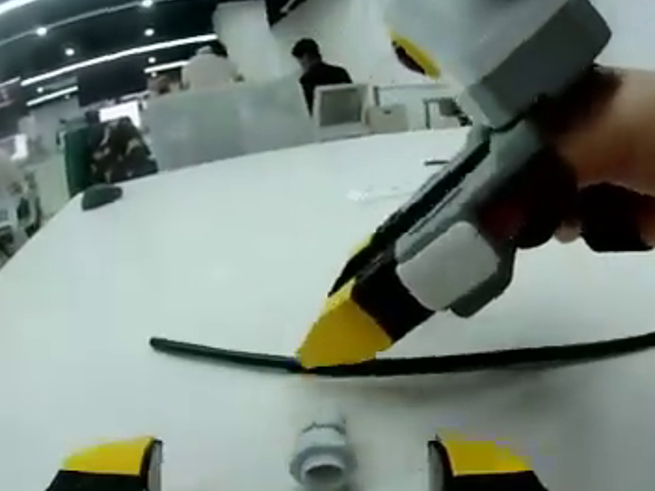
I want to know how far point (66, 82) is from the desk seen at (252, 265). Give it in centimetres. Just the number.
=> 630.5
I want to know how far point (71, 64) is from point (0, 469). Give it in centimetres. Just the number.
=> 644.3
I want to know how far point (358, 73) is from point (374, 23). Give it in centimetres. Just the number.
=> 74.6
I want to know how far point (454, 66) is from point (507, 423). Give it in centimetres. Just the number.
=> 13.4
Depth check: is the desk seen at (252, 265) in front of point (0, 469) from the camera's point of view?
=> no
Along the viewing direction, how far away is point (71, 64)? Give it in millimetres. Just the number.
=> 4574
